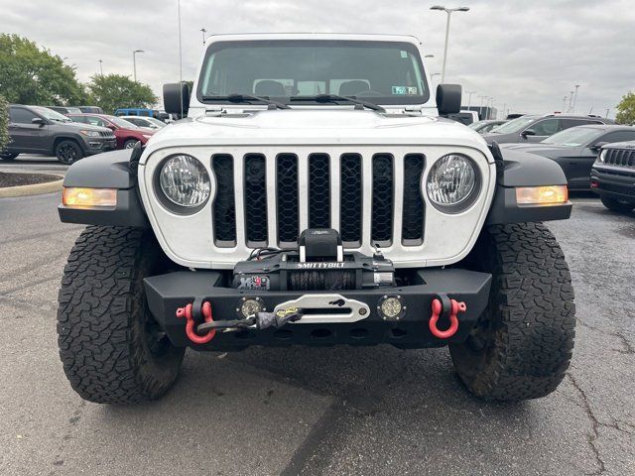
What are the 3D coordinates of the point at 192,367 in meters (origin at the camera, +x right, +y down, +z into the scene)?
(-0.75, 0.78, 2.77)

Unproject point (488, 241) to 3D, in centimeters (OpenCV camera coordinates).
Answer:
(83, 2, 225)

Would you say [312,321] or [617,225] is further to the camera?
[617,225]

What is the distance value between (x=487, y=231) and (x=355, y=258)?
761 mm

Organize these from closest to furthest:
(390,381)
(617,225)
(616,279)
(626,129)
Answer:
(390,381), (616,279), (617,225), (626,129)

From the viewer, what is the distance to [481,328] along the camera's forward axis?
90.8 inches

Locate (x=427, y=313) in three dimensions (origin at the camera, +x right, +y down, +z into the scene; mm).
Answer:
(427, 296, 1799)

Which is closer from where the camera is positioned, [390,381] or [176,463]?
[176,463]

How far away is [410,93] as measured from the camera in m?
3.31

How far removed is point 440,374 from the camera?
273cm

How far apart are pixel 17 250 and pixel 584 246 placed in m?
6.56

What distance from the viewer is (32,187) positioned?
321 inches

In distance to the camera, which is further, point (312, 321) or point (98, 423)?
point (98, 423)

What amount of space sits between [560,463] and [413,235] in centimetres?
117

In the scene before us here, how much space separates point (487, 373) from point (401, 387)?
53 centimetres

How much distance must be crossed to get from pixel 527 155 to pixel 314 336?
1.35 m

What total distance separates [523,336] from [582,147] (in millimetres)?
7754

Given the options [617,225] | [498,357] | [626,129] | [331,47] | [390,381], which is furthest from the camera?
[626,129]

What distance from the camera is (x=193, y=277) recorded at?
1.94 m

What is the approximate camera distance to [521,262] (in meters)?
2.11

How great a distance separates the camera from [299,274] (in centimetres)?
180

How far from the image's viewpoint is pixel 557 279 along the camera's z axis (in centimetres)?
208

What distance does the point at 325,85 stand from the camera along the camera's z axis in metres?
3.29
